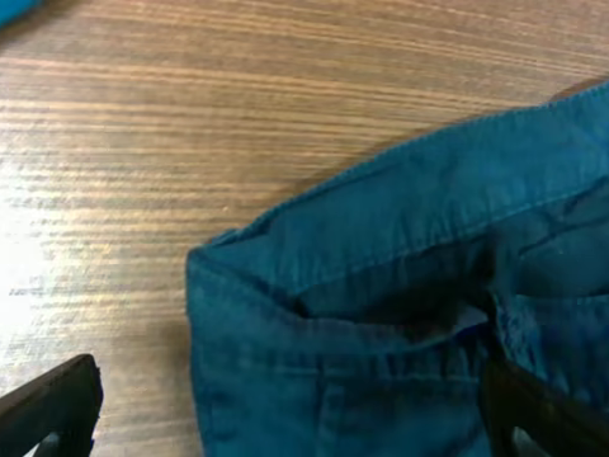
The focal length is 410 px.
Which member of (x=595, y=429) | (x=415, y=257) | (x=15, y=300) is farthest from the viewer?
(x=415, y=257)

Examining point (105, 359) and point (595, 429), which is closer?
point (595, 429)

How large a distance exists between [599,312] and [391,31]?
14.2cm

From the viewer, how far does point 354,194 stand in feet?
0.487

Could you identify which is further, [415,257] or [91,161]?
[415,257]

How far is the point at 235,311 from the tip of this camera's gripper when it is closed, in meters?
0.045

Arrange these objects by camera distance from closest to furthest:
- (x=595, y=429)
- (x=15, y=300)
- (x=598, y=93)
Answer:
1. (x=595, y=429)
2. (x=15, y=300)
3. (x=598, y=93)

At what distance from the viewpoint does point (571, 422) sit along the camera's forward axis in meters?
0.066

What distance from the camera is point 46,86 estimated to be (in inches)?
4.91

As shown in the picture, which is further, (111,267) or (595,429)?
(111,267)

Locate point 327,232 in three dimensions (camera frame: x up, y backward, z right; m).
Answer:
(-0.002, -0.144, 0.008)

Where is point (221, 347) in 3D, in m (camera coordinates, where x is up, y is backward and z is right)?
(-0.039, -0.133, -0.027)

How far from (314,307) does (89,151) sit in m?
0.089

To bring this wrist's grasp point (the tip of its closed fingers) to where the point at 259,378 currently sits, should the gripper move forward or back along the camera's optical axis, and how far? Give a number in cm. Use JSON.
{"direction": "forward", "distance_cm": 4.0}

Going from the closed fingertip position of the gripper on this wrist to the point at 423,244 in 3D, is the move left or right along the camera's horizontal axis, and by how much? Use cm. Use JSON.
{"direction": "right", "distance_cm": 4.7}

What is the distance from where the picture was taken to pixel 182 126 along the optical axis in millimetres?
135

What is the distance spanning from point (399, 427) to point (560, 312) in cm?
8.1

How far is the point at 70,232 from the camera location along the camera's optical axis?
0.408 feet

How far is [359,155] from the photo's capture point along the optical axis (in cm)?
15.0

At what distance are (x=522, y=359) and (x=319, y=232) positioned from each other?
0.094 metres

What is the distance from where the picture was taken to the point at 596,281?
0.172 m

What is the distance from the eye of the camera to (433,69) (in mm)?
160

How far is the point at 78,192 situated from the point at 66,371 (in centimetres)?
6.4

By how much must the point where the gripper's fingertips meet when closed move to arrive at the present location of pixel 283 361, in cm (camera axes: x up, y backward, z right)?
(-1.0, -4.2, -0.4)

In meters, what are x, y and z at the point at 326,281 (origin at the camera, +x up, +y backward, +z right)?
(-0.018, -0.143, 0.008)

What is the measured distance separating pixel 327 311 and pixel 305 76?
83 mm

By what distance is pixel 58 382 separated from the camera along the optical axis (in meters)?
0.077
